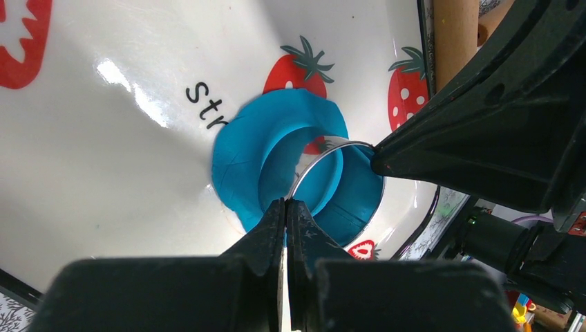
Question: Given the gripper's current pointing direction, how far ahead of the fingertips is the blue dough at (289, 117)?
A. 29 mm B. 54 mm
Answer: B

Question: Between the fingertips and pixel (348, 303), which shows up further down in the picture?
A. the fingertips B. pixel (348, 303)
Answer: B

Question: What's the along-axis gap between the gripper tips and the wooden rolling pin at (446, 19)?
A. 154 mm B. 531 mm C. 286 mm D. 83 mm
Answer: A

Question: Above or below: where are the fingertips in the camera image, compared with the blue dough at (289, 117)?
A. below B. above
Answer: A

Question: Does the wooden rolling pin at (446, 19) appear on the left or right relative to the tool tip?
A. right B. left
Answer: A

